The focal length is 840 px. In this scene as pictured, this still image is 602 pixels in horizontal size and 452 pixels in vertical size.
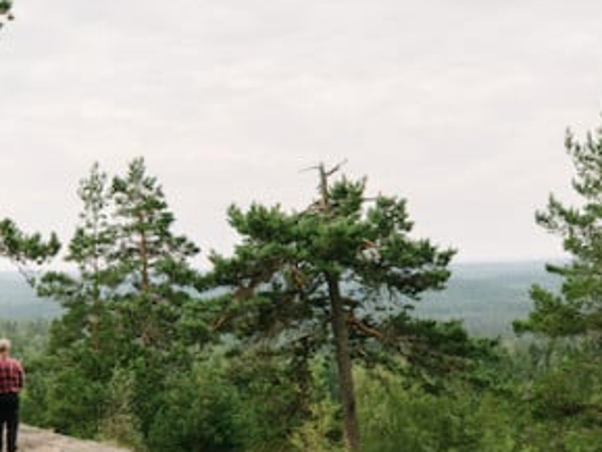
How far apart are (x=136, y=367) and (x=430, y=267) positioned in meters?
13.8

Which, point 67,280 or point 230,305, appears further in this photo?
point 67,280

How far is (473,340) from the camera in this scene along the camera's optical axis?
73.8 feet

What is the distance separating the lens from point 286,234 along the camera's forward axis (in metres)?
21.7

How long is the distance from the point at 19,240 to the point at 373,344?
38.2ft

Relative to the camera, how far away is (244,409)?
28468 mm

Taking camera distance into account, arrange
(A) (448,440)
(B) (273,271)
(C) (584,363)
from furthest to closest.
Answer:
(A) (448,440)
(C) (584,363)
(B) (273,271)

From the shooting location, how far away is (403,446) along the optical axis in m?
50.6

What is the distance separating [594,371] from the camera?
2629cm

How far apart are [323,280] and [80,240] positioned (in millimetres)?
14948

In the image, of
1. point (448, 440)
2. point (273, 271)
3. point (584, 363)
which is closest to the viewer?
point (273, 271)

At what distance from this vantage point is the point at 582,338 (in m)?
26.7

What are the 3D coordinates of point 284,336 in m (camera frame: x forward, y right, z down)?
(24.18, -0.50, 3.23)

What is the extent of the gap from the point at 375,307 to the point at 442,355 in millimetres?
2188

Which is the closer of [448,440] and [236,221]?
[236,221]

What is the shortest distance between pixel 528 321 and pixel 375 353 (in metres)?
5.61

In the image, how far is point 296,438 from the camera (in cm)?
2353

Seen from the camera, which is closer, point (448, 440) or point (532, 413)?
point (532, 413)

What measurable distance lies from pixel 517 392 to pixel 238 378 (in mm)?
7651

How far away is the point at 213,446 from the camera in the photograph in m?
27.8

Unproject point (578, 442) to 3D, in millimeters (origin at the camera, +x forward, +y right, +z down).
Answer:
(48395, 15897, 12530)

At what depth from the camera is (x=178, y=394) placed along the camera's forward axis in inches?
1103

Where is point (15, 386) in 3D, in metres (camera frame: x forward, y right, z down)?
(14.73, -5.18, 2.91)
